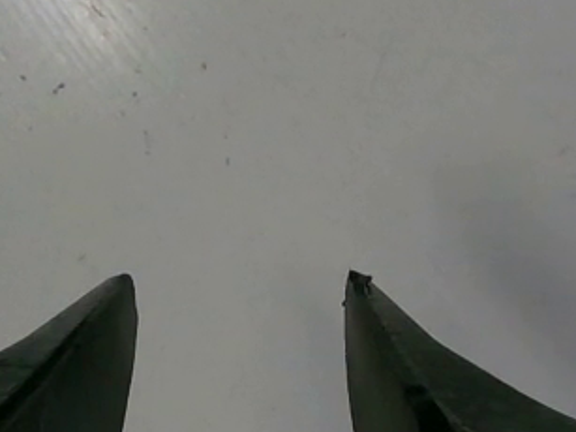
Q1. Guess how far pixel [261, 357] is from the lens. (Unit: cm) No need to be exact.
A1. ~33 centimetres

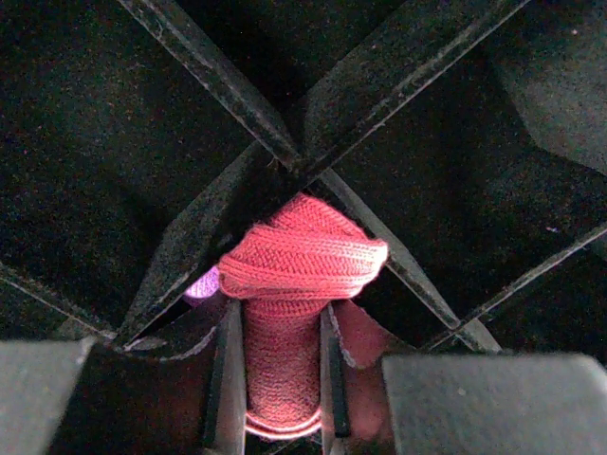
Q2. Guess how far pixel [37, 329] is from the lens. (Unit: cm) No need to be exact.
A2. ~17 centimetres

